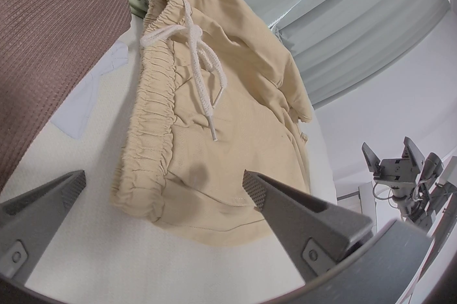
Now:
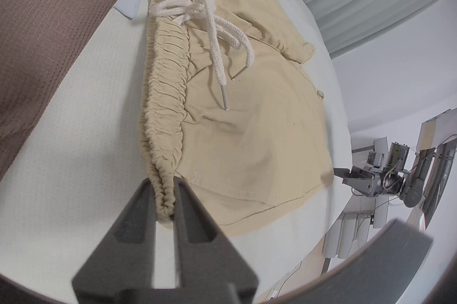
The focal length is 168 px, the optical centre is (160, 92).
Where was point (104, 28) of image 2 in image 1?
[26, 164]
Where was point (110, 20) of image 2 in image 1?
[37, 148]
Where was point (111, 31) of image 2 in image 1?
[36, 169]
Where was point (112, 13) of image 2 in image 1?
[43, 134]
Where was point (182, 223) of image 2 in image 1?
on the gripper
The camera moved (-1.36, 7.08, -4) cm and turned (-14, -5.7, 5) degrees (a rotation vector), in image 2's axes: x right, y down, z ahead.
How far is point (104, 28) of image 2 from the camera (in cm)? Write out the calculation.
In image 1: (26, 164)
Lens distortion: too large to triangulate
Depth by eye ≈ 11.7 cm
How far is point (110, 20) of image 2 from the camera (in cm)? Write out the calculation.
In image 1: (37, 148)
Lens distortion: too large to triangulate
Depth by eye ≈ 12.2 cm
